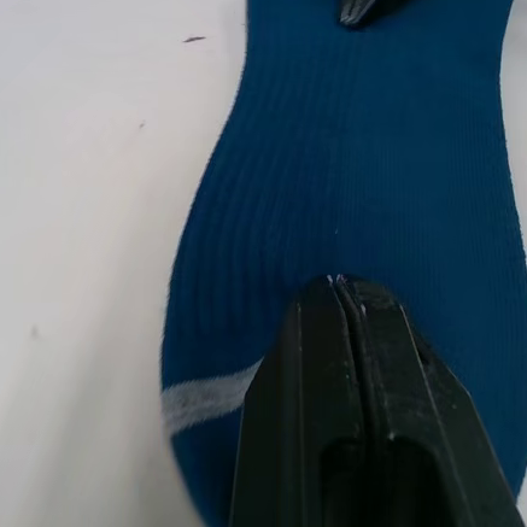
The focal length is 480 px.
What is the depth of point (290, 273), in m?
0.100
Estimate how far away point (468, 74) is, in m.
0.142
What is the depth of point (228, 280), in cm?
9.9
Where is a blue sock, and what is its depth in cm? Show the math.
Location: (358, 163)
Edges: (181, 243), (521, 243)
Size in pixels = 521 - 181 = 340 px
Actual size ≈ 7.9 cm
Depth = focal length × actual size / size in pixels = 480 × 7.9 / 340 = 11.2 cm
